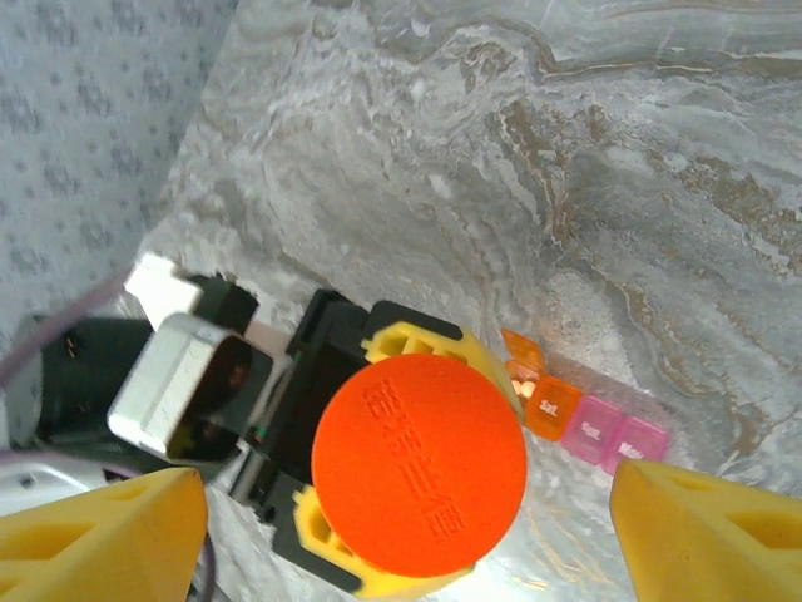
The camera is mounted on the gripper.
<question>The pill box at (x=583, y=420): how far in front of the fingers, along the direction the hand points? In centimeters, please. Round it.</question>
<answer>19</answer>
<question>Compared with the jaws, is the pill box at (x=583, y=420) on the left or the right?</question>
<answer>right</answer>
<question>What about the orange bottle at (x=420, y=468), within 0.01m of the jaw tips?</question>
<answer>no</answer>
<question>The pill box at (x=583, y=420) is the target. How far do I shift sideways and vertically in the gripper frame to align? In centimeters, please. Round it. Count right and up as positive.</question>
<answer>12, -14</answer>
